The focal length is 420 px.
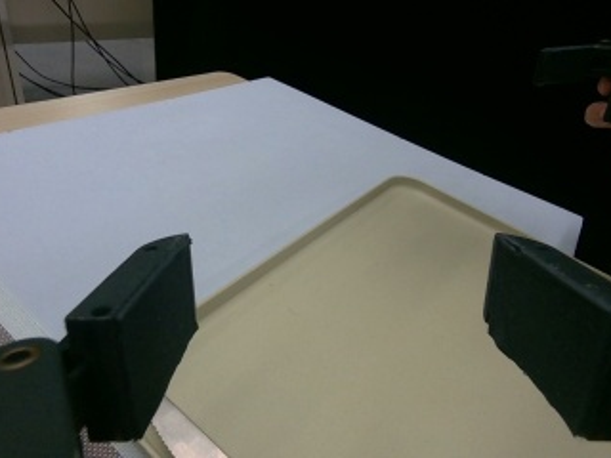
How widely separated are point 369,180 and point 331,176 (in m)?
0.046

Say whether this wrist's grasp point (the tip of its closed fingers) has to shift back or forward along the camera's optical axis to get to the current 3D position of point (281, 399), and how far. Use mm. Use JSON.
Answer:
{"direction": "forward", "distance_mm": 129}

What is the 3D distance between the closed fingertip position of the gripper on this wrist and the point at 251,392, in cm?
16.2

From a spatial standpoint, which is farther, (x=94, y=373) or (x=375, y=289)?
(x=375, y=289)

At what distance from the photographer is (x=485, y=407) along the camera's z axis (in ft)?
0.869

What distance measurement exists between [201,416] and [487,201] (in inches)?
16.49

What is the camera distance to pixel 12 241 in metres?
0.300

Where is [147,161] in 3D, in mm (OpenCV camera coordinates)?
(-161, -69, 423)

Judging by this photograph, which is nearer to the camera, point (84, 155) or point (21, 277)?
point (21, 277)

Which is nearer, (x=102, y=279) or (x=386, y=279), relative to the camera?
(x=102, y=279)

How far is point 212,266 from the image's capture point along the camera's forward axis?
0.324 m

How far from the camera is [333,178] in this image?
0.474 m

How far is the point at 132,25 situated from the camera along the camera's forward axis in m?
1.637

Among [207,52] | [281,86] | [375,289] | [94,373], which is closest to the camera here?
[94,373]

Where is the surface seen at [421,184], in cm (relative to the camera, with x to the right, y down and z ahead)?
(13.2, -5.1, 47.3)

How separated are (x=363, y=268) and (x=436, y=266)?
0.072 meters

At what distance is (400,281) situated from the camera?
0.347m

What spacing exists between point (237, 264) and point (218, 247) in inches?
0.98

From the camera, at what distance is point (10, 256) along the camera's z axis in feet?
0.949

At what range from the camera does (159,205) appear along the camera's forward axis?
1.212 feet

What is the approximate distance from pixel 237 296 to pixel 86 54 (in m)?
2.378

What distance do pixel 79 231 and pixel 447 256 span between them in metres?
0.318

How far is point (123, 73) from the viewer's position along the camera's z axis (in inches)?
80.17

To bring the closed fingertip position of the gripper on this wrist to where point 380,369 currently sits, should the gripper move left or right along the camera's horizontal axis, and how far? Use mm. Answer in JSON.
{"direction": "right", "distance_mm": 40}

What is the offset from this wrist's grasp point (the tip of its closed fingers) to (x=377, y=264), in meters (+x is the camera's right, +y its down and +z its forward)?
(0.052, 0.023, 0.244)

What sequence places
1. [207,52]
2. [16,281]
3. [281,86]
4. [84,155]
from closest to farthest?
[16,281] → [84,155] → [281,86] → [207,52]

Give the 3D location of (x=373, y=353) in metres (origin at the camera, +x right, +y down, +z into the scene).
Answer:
(0.046, 0.085, 0.282)
